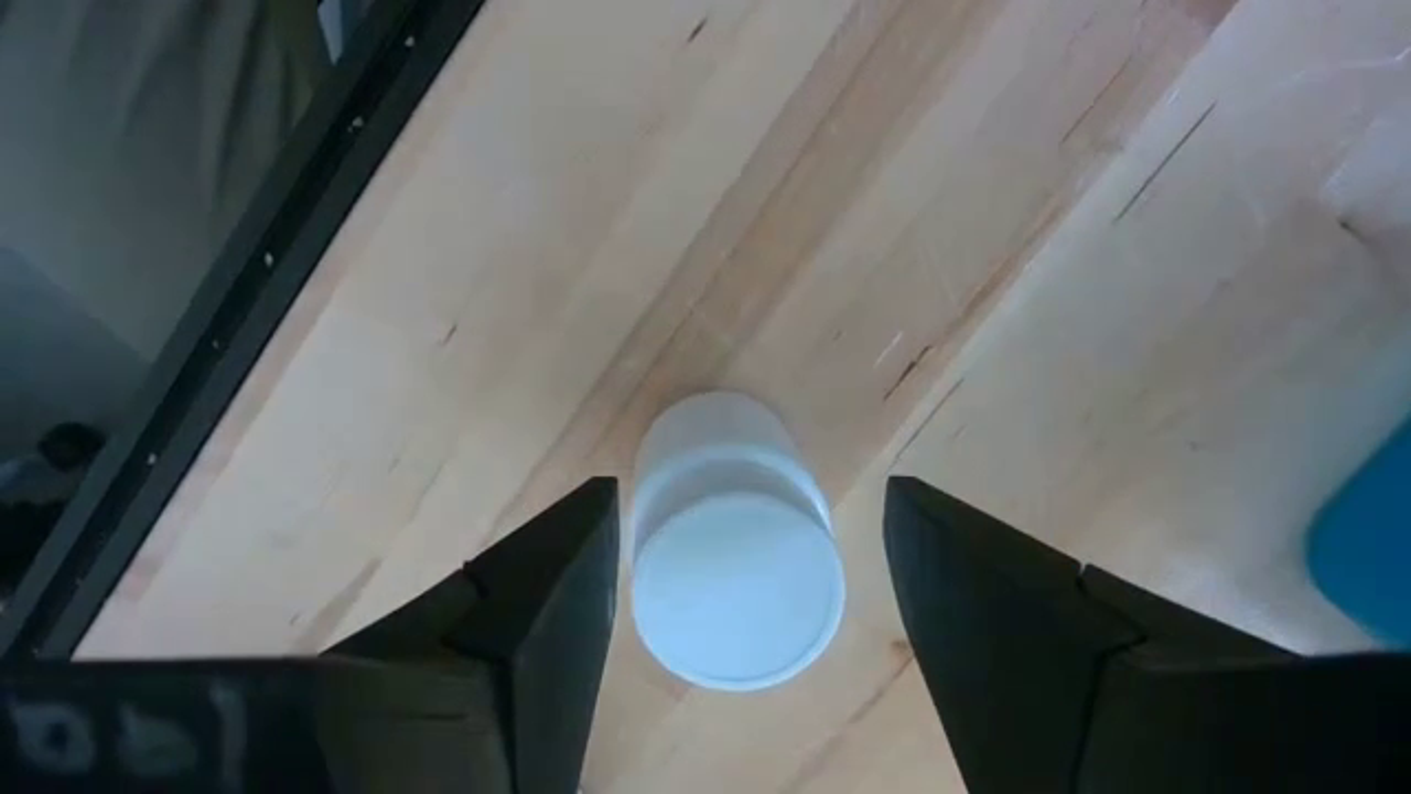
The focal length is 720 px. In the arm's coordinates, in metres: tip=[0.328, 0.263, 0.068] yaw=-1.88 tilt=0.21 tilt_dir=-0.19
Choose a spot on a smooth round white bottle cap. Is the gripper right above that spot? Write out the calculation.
Smooth round white bottle cap: at (735, 578)
Going straight down, the gripper lands at: (770, 512)
Offset right in the image ≈ -0.005 m
Offset up in the image ≈ -0.010 m
Image right, in the arm's axes = (cos(yaw), sin(yaw)) = (cos(-1.88), sin(-1.88)) = (-0.304, -0.953)
Image up, in the arm's axes = (-sin(yaw), cos(yaw)) = (0.953, -0.304)
Move = offset right × image right + offset up × image up = -0.005 × (-0.304, -0.953) + (-0.010) × (0.953, -0.304) = (-0.008, 0.008) m
Goal = tip + move = (0.328, 0.263) + (-0.008, 0.008) = (0.320, 0.271) m
Distance to move = √((-0.008)² + 0.008²) = 0.011 m
Lined up (within 0.02 m)? 0.011 < 0.02, so yes
